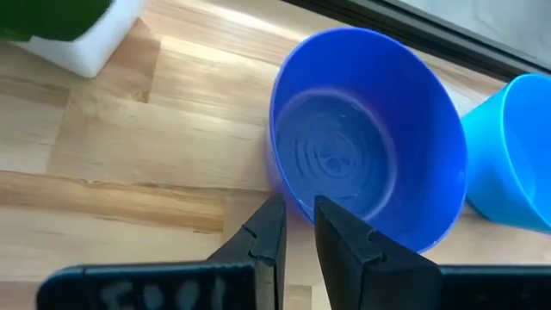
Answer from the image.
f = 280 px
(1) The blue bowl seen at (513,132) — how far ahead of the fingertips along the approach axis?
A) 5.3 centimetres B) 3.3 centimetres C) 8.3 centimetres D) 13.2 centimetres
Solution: D)
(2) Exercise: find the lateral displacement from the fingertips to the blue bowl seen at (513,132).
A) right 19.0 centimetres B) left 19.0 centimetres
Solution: A)
